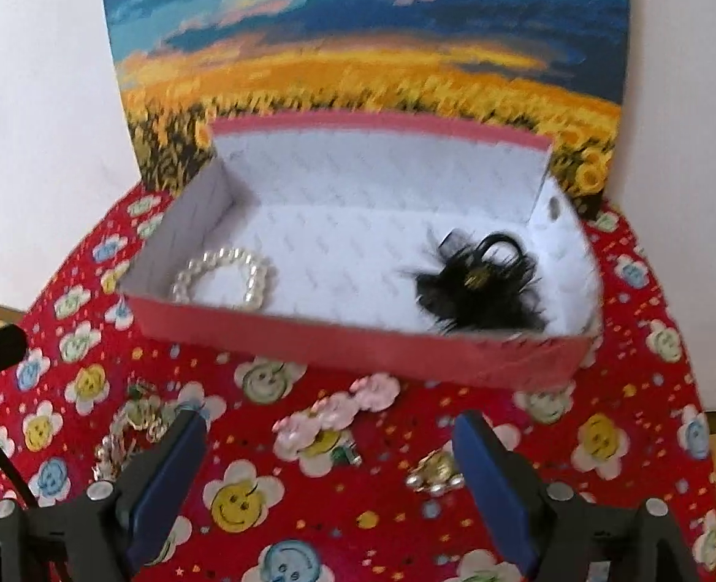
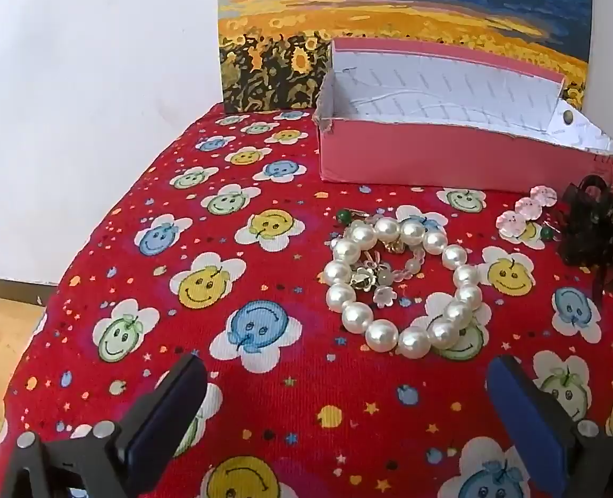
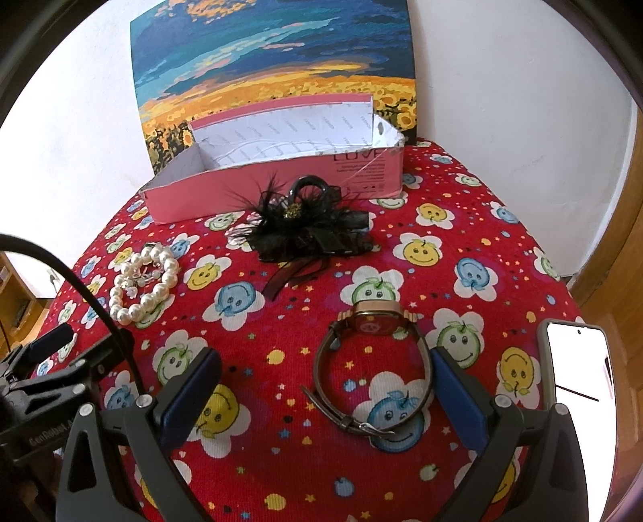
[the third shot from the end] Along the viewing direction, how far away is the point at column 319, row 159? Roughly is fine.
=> 29 cm.
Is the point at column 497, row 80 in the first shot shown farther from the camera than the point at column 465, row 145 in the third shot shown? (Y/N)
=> N.
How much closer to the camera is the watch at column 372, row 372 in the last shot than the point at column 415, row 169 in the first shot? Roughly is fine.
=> 18 cm.
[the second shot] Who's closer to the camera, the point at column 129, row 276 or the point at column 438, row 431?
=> The point at column 438, row 431.
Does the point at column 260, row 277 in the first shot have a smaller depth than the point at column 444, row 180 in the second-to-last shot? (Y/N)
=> N.
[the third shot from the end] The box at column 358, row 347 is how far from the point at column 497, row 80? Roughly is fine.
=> 24 cm.
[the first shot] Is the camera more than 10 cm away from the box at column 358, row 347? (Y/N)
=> Y.
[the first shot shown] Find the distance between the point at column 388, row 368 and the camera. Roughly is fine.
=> 20 cm.
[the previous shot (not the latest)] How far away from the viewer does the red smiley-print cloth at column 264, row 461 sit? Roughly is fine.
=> 10 cm.
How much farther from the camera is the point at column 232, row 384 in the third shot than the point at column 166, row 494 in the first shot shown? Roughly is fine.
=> 4 cm.
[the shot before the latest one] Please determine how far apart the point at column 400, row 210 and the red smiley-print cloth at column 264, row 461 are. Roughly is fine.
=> 16 cm.
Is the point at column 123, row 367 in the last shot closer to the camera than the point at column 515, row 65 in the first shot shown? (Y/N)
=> Y.
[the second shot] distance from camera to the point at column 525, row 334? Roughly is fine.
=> 12 cm.
